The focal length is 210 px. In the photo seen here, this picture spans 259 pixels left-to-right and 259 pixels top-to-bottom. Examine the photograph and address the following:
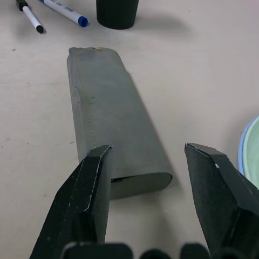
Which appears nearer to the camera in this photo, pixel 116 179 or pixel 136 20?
pixel 116 179

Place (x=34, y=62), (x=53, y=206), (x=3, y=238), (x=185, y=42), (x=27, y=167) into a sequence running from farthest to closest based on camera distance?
(x=185, y=42) > (x=34, y=62) > (x=27, y=167) > (x=3, y=238) > (x=53, y=206)

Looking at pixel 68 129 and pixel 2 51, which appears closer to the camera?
pixel 68 129

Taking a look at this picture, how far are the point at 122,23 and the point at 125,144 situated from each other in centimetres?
22.0

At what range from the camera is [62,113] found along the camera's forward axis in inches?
7.69

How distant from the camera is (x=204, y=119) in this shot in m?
0.21

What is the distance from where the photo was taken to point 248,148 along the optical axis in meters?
0.17

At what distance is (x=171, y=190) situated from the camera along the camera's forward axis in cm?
15.8

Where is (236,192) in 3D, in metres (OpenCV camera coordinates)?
(0.032, 0.019, 0.064)

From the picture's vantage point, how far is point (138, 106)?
18.1cm

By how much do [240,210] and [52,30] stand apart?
1.001 feet

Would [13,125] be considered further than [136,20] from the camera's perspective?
No

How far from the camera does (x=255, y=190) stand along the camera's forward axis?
6.7cm

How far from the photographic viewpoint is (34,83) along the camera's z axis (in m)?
0.22

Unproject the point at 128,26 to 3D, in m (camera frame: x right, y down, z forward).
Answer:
(-0.001, -0.149, 0.307)

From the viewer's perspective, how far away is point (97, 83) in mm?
189

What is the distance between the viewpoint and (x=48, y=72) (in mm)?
230

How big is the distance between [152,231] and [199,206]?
0.06 metres

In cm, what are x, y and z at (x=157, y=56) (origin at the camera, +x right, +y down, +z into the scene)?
(3.6, -9.4, 27.6)

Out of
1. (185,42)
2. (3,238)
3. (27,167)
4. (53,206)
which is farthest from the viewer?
(185,42)

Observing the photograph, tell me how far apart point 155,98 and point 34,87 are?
4.89 inches

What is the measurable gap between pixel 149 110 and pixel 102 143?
0.08 metres

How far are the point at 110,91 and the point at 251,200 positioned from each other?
0.14 meters
